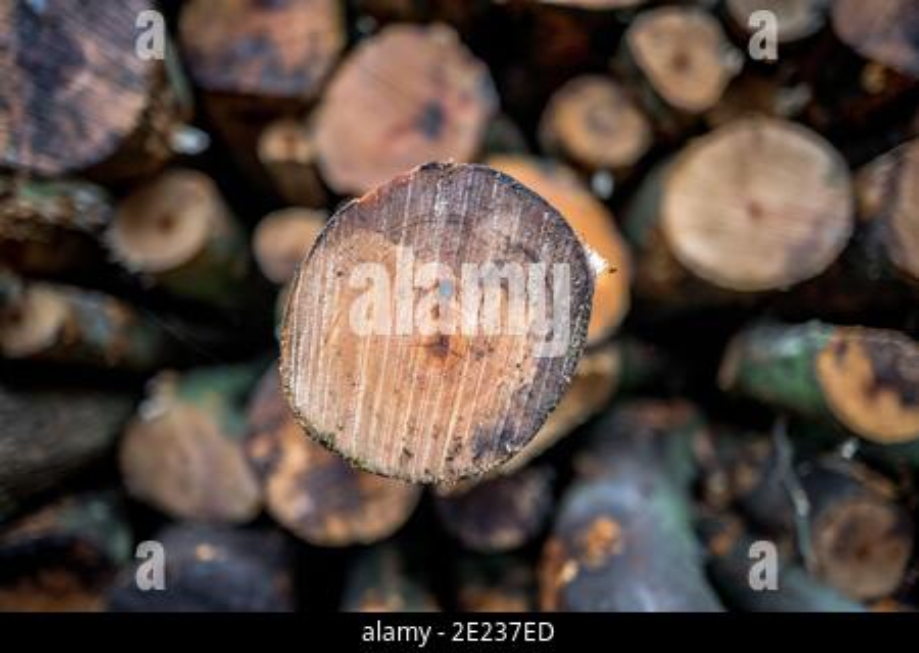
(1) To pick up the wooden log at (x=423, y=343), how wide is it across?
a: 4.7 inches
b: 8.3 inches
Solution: b
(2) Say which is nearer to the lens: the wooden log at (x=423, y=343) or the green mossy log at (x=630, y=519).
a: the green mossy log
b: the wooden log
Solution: b
